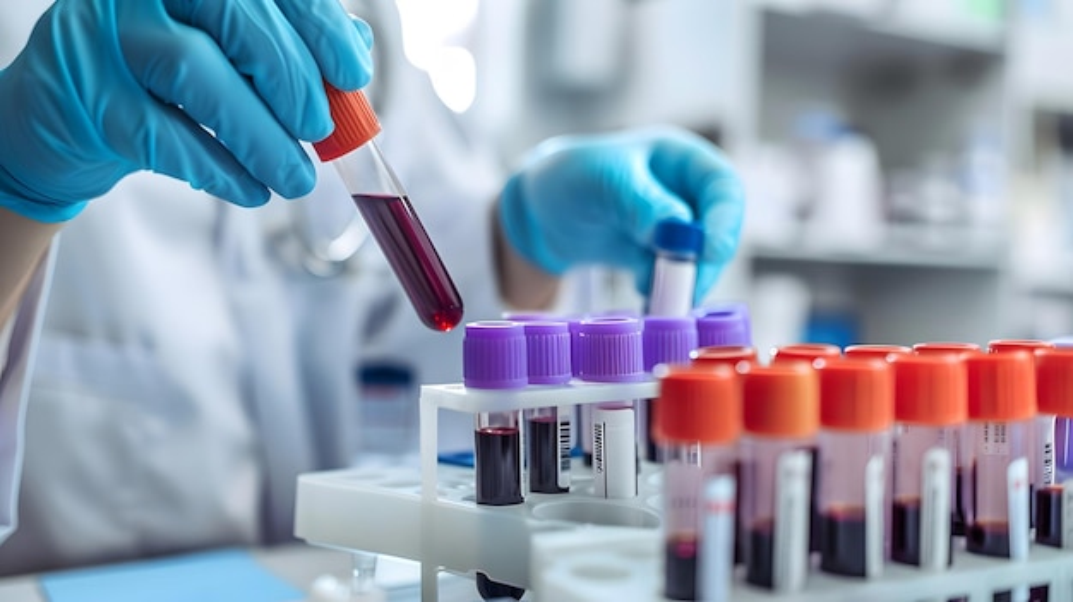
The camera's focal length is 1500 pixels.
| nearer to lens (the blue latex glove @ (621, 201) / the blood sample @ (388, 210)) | the blood sample |
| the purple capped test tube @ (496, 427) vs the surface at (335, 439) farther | the surface at (335, 439) |
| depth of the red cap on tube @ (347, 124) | 422 millimetres |
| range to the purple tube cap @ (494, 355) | 394 millimetres |
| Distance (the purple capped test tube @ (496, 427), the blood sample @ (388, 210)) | 71 millimetres |
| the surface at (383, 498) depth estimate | 418 millimetres |
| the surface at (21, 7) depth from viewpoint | 534 millimetres |
